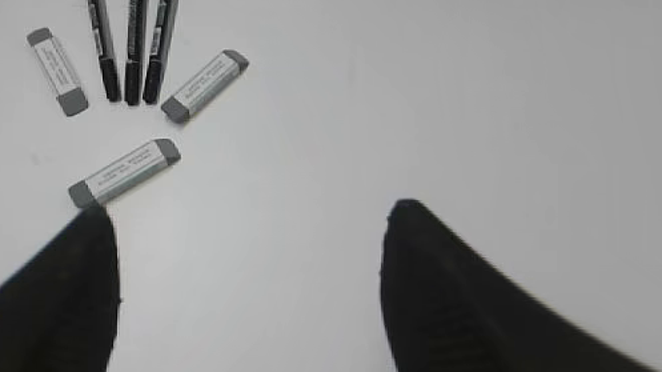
After a vertical flip of this frame, where would the eraser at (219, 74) appear: right or left?
left
Which way must the camera pan, right or left, for the eraser to leave the frame without ever passing the middle?
right
